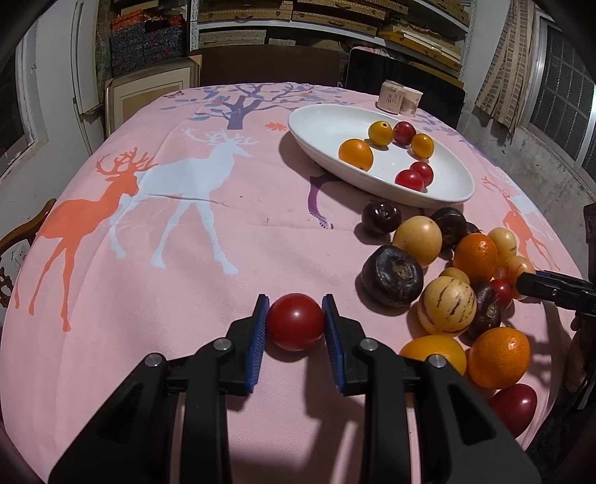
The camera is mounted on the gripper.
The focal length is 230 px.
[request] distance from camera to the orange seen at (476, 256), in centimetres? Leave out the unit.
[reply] 13.3
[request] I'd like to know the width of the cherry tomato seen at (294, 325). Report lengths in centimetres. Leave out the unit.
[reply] 2.9
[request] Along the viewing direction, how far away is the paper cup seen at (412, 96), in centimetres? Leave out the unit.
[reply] 47.3
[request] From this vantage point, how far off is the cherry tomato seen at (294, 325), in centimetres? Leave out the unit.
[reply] 10.0
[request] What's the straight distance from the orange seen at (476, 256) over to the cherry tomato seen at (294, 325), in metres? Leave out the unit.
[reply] 0.144
